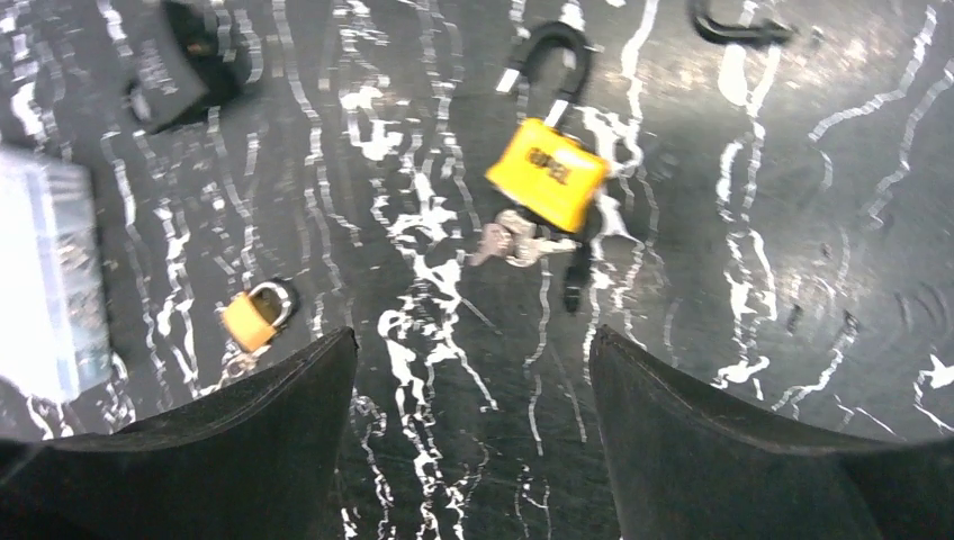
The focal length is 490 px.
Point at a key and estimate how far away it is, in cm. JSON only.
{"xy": [495, 246], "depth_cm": 25.1}
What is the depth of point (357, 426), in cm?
34.7
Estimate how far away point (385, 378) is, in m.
0.32
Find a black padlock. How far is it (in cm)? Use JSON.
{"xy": [183, 83], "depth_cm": 28.4}
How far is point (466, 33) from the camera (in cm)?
24.2
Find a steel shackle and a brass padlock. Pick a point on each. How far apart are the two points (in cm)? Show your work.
Steel shackle: pixel (555, 34), depth: about 22.7 cm
Brass padlock: pixel (257, 315), depth: about 33.4 cm
Offset across the image: about 23.4 cm
Depth offset = 33.4 - 22.7 = 10.7 cm
Straight-line distance = sqrt(offset across the image^2 + depth offset^2) = sqrt(23.4^2 + 10.7^2) = 25.7 cm
